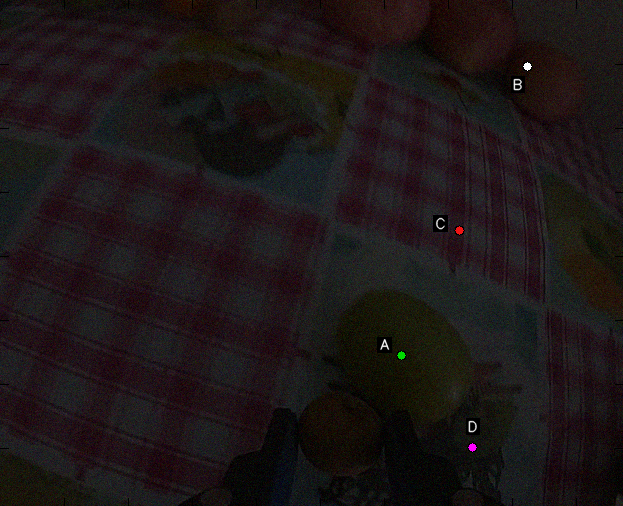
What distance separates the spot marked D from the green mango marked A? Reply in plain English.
Looks like 6.4 cm.
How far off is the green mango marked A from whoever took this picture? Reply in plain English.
The green mango marked A sits about 12.3 cm away.
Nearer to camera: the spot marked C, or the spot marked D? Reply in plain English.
Looks like the spot marked D.
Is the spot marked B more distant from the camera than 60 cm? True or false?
false
